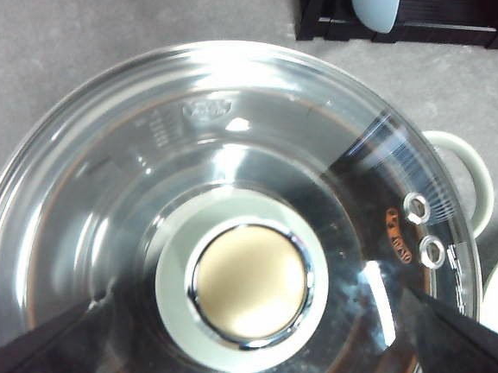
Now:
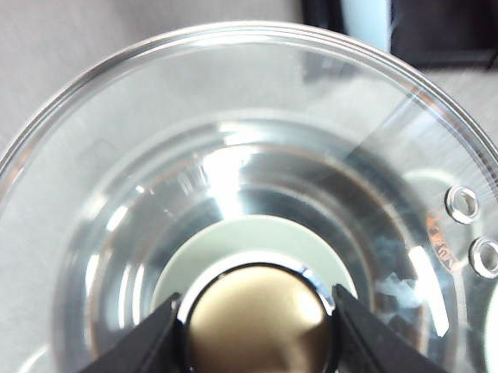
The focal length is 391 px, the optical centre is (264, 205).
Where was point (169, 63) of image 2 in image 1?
out of view
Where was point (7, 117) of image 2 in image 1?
out of view
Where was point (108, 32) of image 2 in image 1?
out of view
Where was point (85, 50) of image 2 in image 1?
out of view
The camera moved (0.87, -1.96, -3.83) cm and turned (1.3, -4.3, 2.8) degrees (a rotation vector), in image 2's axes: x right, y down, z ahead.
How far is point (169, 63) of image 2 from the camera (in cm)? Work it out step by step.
In image 1: out of view, so can't triangulate
Estimated depth ≈ 16.7 cm
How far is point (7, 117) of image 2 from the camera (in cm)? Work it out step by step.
In image 1: out of view, so can't triangulate
Estimated depth ≈ 38.8 cm
